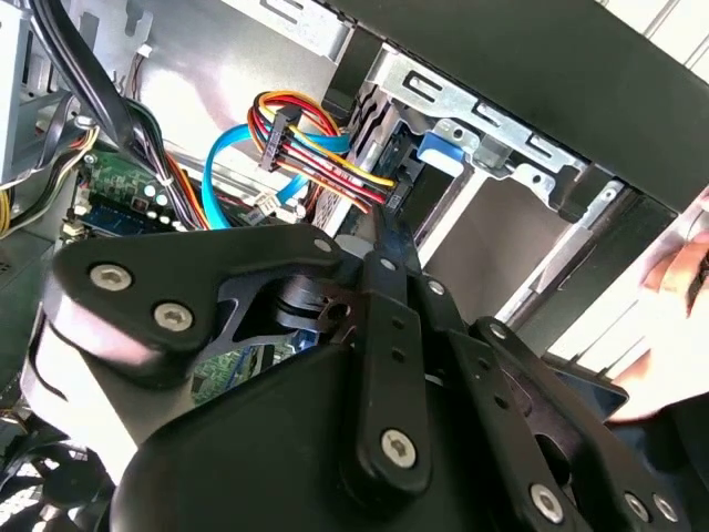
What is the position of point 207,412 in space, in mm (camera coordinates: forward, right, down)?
(64, -21, 22)

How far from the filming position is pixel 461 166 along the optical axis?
0.504ft

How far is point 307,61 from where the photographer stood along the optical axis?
28.4cm

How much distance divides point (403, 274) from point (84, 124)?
227mm

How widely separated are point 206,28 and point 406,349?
0.877 feet

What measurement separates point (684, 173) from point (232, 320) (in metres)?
0.153

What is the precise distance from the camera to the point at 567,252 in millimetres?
168

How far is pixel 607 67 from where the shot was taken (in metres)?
0.129

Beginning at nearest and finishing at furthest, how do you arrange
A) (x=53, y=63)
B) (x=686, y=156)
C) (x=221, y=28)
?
(x=686, y=156)
(x=53, y=63)
(x=221, y=28)

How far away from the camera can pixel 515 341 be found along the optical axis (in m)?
0.116

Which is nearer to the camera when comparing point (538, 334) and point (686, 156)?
point (686, 156)

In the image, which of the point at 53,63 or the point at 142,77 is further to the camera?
the point at 142,77

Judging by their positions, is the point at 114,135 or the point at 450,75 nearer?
the point at 450,75

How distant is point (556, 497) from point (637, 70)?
0.408 ft

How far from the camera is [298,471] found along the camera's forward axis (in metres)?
0.062

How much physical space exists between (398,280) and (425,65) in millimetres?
66

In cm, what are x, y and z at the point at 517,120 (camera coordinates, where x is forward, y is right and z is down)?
(14.1, 5.3, -4.6)

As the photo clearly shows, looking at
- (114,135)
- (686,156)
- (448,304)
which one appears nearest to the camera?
(448,304)

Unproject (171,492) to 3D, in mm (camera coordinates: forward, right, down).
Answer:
(52, -22, 27)

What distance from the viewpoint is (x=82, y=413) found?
0.070 m

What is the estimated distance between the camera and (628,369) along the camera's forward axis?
0.441 metres

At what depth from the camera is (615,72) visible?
130 millimetres

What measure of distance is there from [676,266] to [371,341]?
0.373 metres
